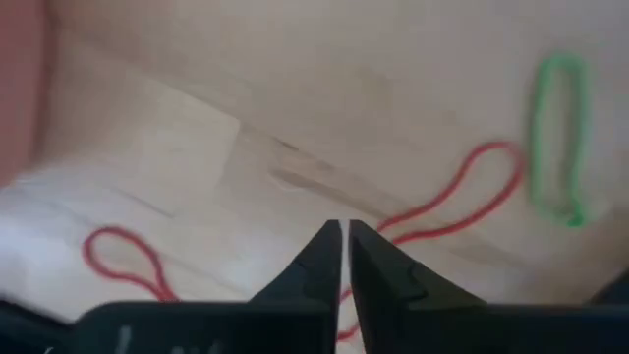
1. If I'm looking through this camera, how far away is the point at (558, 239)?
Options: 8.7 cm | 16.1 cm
16.1 cm
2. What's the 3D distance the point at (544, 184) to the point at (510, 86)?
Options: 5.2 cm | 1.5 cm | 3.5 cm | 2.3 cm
5.2 cm
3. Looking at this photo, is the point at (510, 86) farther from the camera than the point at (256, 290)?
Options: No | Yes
No
